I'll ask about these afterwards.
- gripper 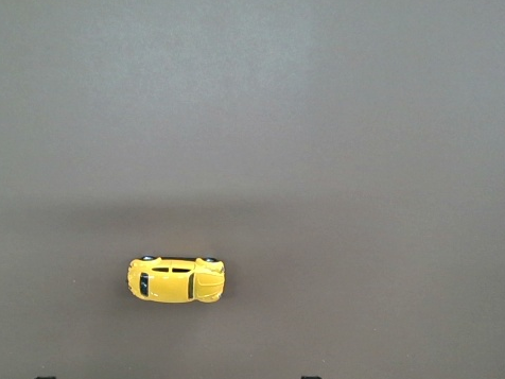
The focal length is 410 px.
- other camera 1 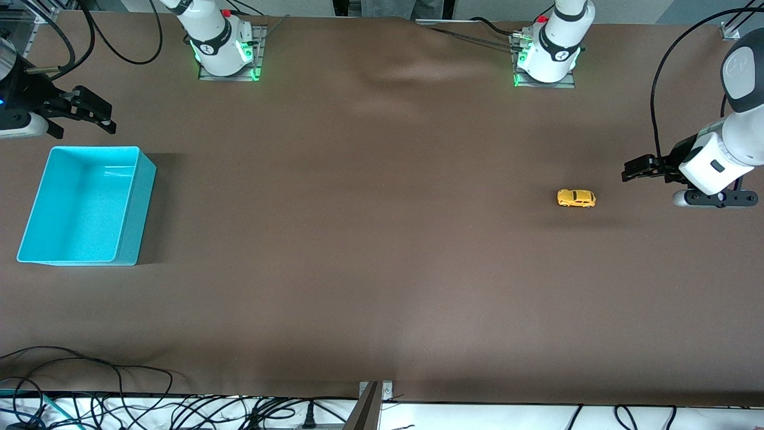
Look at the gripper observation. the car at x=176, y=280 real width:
1.9 in
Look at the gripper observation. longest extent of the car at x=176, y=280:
4.0 in
